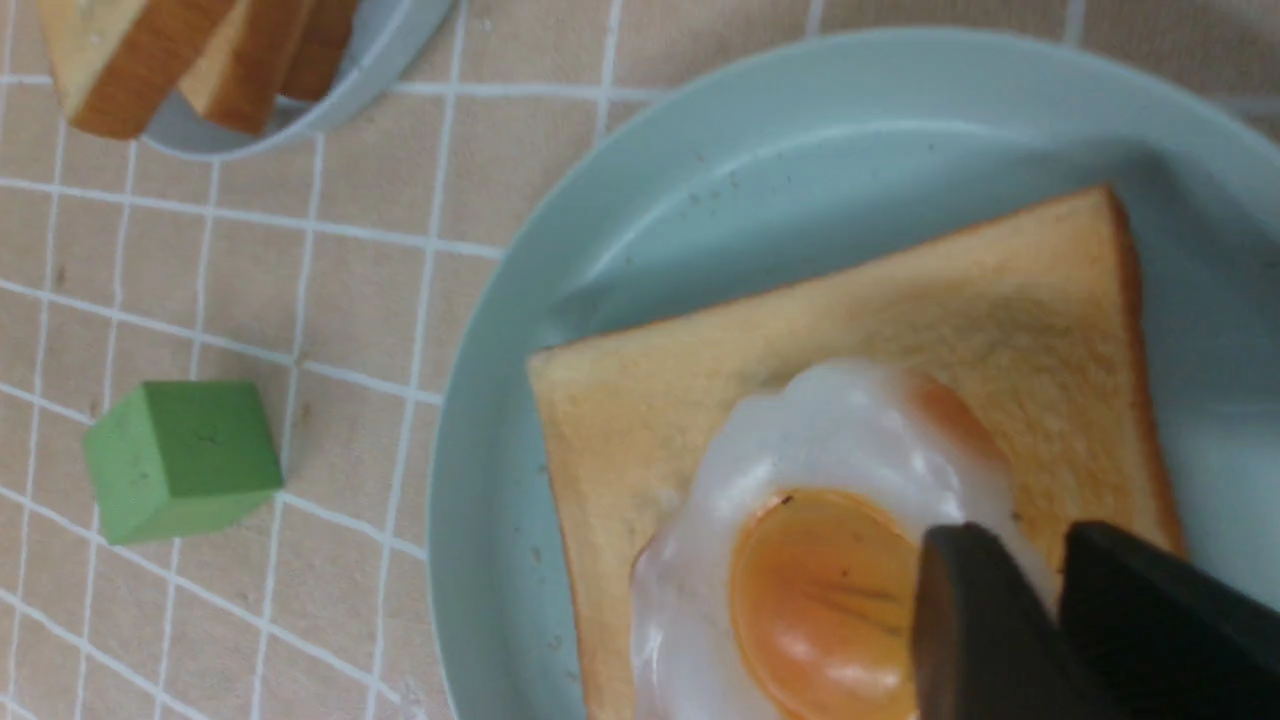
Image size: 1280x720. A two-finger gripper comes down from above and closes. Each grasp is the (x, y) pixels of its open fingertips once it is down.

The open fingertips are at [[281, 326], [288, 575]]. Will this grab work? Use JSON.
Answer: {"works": false, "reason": "slips"}

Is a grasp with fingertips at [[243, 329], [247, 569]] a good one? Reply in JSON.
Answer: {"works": true}

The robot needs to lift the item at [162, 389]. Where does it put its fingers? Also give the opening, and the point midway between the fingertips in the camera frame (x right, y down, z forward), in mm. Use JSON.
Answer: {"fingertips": [[208, 571], [216, 346]], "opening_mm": 68, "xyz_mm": [-135, 25, 275]}

